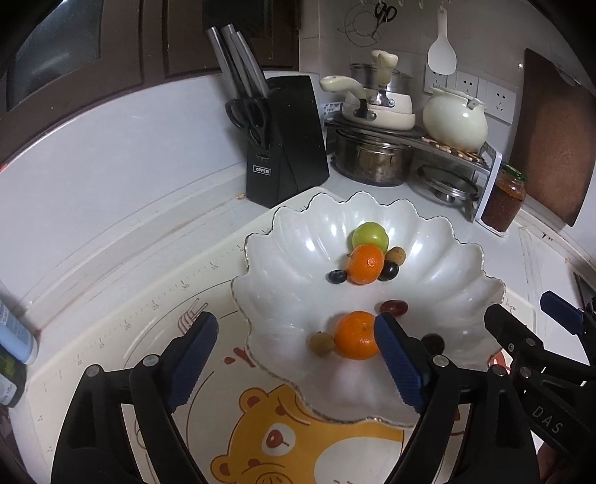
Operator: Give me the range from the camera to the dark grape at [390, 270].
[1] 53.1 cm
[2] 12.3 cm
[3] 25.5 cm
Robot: [3]
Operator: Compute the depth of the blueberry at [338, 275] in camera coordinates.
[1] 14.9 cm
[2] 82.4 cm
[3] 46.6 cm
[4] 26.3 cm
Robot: [4]
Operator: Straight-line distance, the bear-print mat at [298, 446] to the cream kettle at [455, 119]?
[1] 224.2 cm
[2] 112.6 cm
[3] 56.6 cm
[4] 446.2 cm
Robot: [3]
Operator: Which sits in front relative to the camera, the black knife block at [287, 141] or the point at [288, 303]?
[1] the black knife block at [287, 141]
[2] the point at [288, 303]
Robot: [2]
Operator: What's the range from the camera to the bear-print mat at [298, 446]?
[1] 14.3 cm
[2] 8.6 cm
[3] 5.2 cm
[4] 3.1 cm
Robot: [1]
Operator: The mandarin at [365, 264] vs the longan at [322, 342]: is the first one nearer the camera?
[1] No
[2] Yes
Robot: [1]
